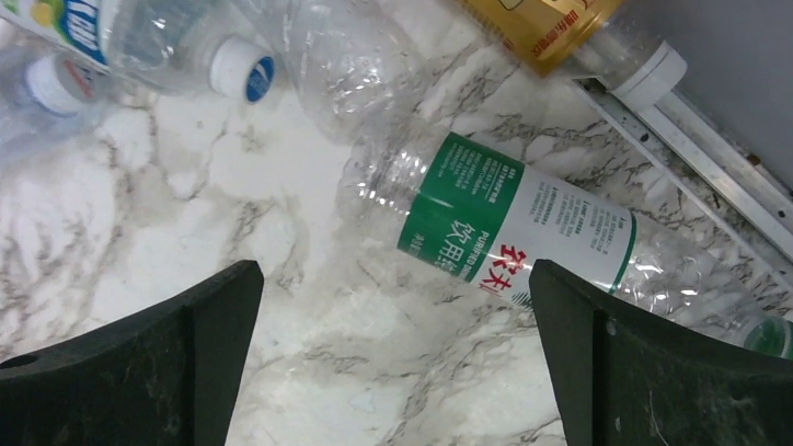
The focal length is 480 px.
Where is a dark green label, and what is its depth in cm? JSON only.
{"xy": [460, 206], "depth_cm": 19.9}
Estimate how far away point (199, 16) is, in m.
0.231
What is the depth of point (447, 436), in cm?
28.3
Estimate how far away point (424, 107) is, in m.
0.261
